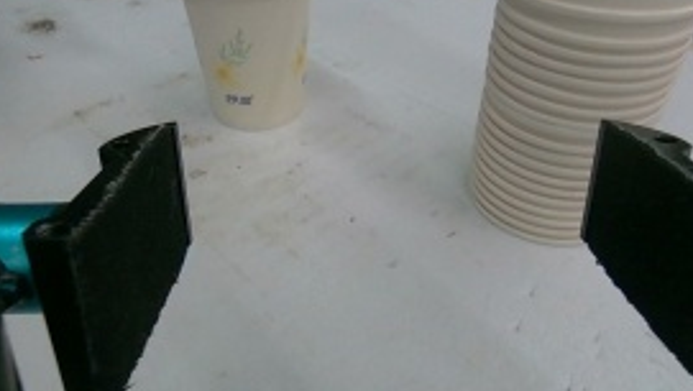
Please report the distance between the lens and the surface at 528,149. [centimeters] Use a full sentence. The surface at 528,149 has a depth from the camera of 22.0 cm.
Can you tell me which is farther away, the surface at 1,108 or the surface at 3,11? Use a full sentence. Of the two, the surface at 1,108 and the surface at 3,11, the farther is the surface at 3,11.
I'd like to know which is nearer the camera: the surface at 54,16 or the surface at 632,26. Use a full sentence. Of the surface at 54,16 and the surface at 632,26, the shallower in depth is the surface at 632,26.
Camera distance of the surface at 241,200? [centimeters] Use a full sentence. The camera sees the surface at 241,200 at a depth of 26.1 cm.
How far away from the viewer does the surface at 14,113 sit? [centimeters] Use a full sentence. Looking through the camera, the surface at 14,113 is about 31.8 cm away.
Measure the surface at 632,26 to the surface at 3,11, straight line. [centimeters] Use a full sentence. A string stretched from the surface at 632,26 to the surface at 3,11 would measure 45.6 cm.
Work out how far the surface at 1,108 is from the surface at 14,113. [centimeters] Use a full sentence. The real-world distance between the surface at 1,108 and the surface at 14,113 is approximately 1.1 cm.
